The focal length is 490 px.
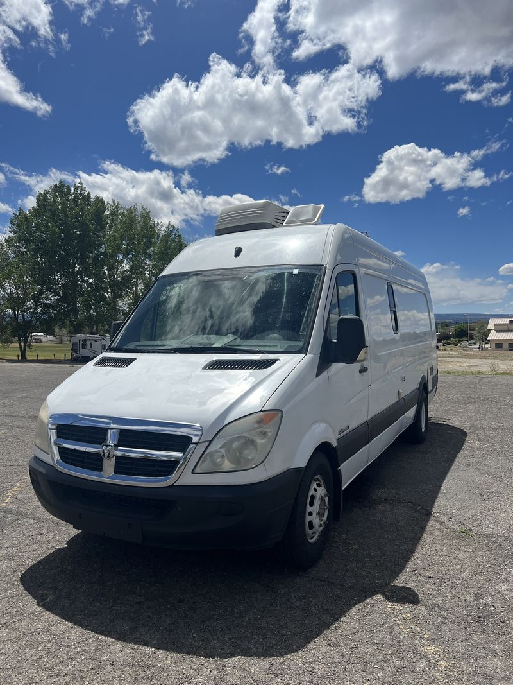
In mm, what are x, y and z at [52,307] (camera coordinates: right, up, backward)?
(-19178, 3322, -46156)

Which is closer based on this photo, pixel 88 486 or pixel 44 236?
pixel 88 486

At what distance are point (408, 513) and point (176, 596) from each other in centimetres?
241

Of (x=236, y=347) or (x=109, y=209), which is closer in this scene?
(x=236, y=347)

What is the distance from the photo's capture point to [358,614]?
2.89 m

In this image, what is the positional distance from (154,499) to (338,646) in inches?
50.3

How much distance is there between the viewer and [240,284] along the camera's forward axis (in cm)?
416

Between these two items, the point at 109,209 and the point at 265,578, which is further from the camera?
the point at 109,209

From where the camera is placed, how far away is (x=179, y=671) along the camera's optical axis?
7.90ft

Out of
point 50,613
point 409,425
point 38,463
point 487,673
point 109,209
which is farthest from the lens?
point 109,209

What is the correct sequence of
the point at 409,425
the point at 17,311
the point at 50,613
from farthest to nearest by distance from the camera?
the point at 17,311 > the point at 409,425 > the point at 50,613

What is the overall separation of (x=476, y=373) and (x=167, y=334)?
17.2 m

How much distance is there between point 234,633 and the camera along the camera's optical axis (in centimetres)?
271

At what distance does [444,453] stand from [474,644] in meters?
4.53

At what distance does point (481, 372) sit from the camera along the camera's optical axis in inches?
778

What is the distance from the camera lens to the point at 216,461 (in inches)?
113

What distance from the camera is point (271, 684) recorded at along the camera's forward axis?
7.58 ft

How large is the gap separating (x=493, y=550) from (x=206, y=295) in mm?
3062

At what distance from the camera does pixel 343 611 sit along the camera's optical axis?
2.92 m

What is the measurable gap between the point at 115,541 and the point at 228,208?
146 inches

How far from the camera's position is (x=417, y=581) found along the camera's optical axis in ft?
10.8

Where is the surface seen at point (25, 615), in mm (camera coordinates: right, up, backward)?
(-1374, -1620, -2912)

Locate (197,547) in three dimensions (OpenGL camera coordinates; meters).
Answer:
(-0.35, -1.22, -2.91)
